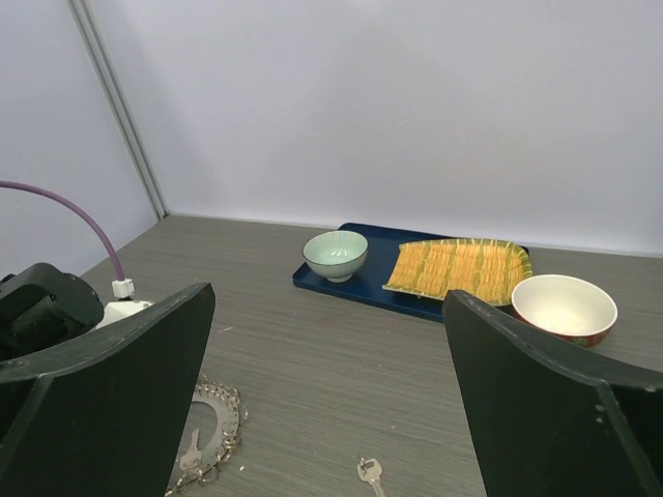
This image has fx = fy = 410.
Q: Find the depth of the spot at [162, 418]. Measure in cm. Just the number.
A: 10.8
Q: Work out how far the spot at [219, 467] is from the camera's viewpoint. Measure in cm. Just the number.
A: 44.2
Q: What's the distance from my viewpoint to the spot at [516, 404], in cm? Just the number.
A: 9.2
